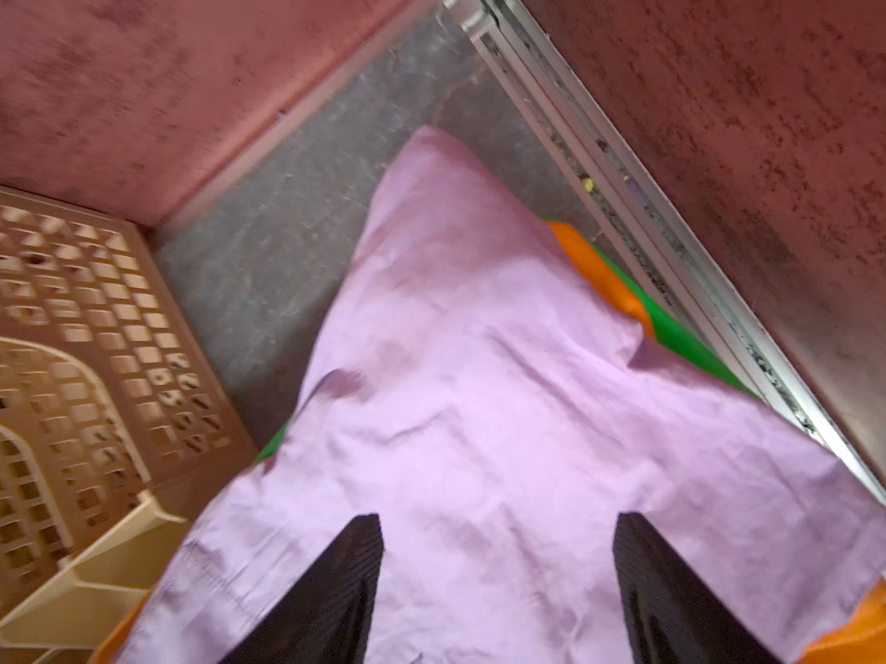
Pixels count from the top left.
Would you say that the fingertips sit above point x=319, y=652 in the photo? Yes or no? Yes.
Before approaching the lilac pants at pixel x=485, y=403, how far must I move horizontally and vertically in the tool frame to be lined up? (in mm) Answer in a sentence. To center the lilac pants at pixel x=485, y=403 on the tool axis, the gripper moves 4 millimetres left and 23 millimetres down.
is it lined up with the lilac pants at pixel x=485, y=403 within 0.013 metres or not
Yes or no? no
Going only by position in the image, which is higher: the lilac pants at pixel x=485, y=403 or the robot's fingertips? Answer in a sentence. The lilac pants at pixel x=485, y=403 is higher in the image.
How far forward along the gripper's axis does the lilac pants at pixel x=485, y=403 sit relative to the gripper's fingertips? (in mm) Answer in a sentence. The gripper's remaining advance to be level with the lilac pants at pixel x=485, y=403 is 83 millimetres.
